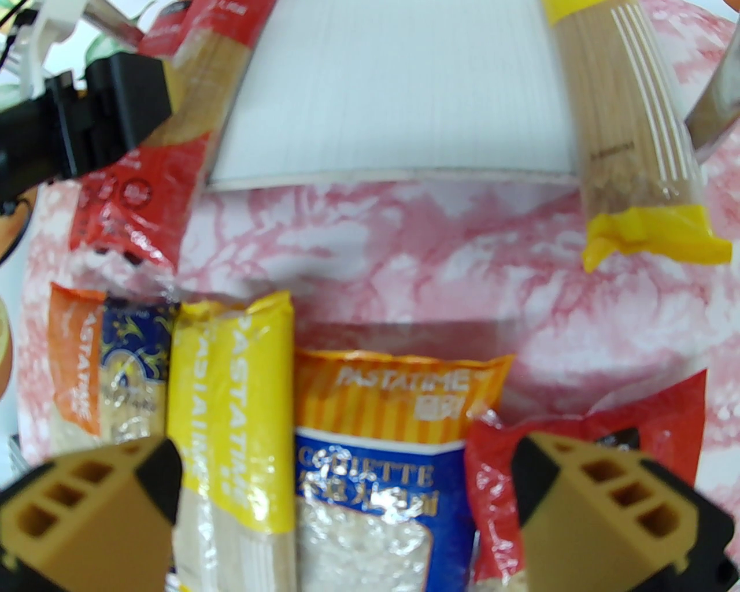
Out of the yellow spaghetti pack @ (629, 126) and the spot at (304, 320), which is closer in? The yellow spaghetti pack @ (629, 126).
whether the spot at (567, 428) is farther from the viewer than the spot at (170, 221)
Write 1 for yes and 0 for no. 0
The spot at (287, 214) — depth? 0.301 meters.
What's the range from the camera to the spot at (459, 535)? 0.179 meters.
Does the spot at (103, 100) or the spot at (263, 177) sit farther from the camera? The spot at (263, 177).
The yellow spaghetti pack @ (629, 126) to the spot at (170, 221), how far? 0.263 meters.
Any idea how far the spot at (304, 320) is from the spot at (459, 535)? 0.184 meters.
